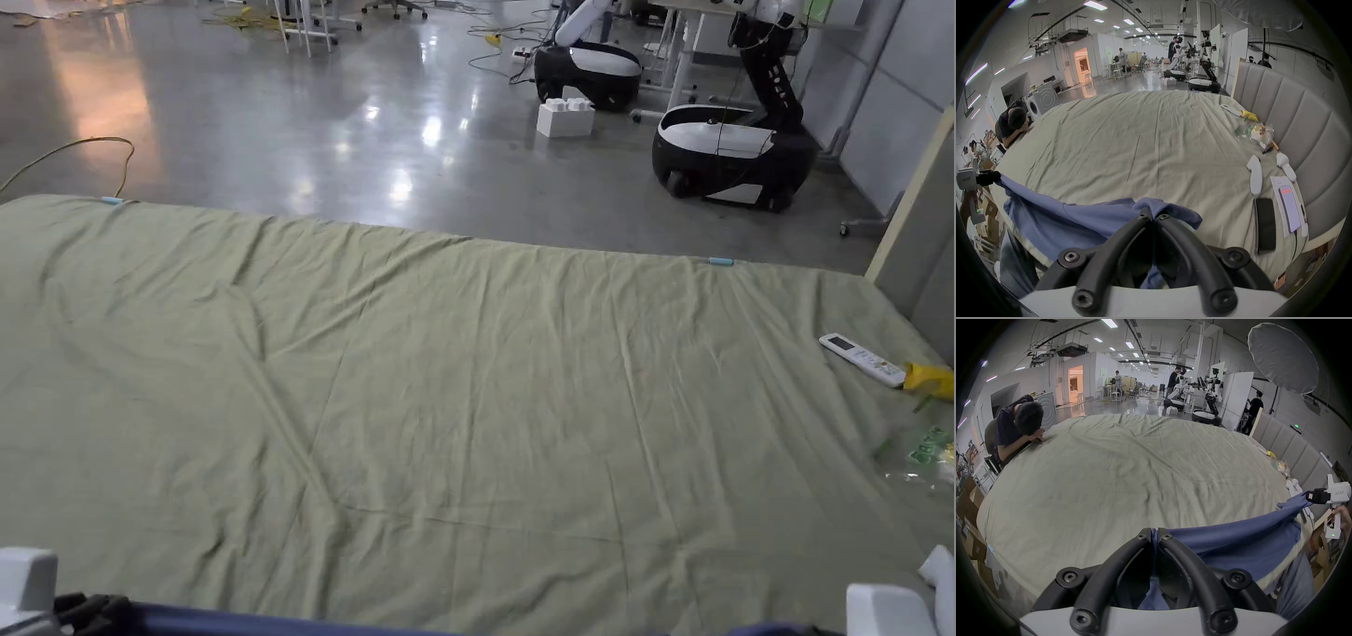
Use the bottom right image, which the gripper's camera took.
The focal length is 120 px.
Question: Please determine how far apart the spot at (1165, 526) and the spot at (1089, 474) are. Answer in m. Leave out the unit.
Answer: 0.273

Question: Please determine how far apart the spot at (1190, 520) and the spot at (1232, 467) are. Answer in m. Leave out the unit.
Answer: 0.374

Question: Please determine how far apart the spot at (1242, 497) and the spot at (1134, 465) are. Answer in m. Leave out the unit.
Answer: 0.393

